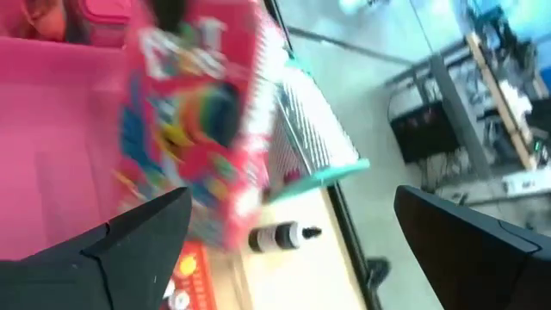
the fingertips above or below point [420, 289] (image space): above
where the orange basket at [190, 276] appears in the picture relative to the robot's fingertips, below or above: below
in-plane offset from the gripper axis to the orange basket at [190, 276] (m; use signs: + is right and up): [-0.09, -0.16]
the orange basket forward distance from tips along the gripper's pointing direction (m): 0.12
